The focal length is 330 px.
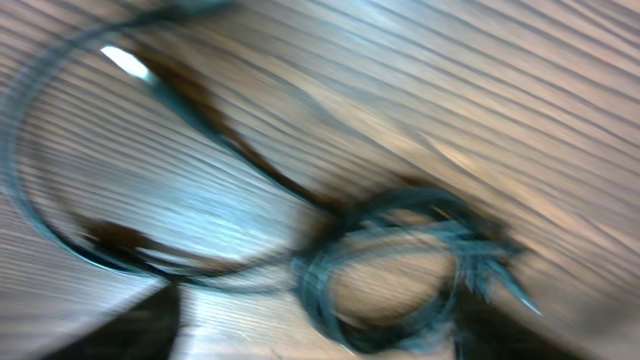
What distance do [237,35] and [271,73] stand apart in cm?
1.9

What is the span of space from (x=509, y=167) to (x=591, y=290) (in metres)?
0.146

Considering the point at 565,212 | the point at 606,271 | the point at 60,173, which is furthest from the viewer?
the point at 606,271

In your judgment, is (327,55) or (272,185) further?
(272,185)

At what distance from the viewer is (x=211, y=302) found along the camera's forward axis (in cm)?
18.9

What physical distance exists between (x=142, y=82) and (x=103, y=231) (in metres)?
0.079

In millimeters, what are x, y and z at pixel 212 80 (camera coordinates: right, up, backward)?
(-45, 41, -134)

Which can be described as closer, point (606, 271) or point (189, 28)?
point (189, 28)

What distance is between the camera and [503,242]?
20.2 cm

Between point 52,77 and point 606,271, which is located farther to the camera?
point 606,271

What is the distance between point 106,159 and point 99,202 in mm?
23

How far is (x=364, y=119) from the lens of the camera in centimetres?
15.1

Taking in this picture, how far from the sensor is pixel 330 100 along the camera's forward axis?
14.5cm

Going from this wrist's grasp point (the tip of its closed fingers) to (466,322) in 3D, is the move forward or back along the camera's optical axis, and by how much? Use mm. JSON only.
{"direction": "back", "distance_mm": 17}

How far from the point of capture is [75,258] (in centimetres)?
16.3

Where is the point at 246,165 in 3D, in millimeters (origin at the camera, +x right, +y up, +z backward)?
(-35, 7, -153)

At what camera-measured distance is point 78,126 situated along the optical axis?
13.4 cm

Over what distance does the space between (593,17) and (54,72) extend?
0.750 ft

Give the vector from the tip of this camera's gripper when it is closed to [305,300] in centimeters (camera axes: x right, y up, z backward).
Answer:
(-0.8, -4.0, -10.3)

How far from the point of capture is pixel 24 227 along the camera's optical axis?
0.497 ft

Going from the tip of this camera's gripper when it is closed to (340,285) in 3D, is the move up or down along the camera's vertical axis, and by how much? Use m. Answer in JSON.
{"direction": "down", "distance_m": 0.030}

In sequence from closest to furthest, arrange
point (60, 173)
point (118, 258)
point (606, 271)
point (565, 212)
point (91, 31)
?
point (91, 31), point (60, 173), point (118, 258), point (565, 212), point (606, 271)

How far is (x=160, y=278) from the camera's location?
17.6 cm

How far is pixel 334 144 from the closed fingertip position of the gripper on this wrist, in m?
0.079

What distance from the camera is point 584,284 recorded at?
234 mm

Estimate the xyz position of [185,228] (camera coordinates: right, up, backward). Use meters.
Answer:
(-0.069, -0.024, -0.164)

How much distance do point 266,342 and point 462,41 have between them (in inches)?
8.13
